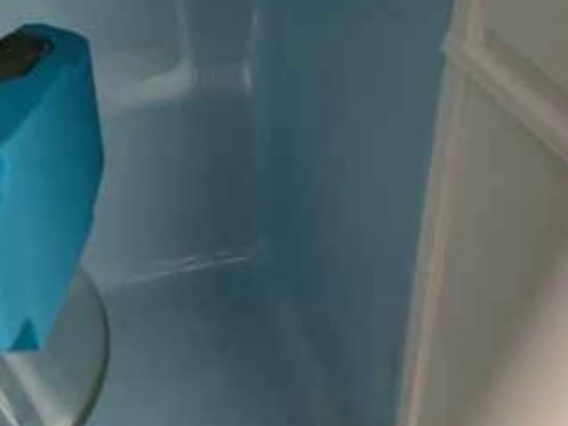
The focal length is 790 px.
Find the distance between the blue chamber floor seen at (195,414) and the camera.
around 26.3 centimeters
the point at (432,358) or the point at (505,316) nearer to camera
the point at (505,316)
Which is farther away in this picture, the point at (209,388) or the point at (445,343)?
the point at (209,388)
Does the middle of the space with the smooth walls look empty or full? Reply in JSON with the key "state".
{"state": "empty"}
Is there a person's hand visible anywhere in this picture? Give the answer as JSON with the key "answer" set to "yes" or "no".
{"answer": "no"}
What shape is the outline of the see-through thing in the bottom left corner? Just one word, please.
Round
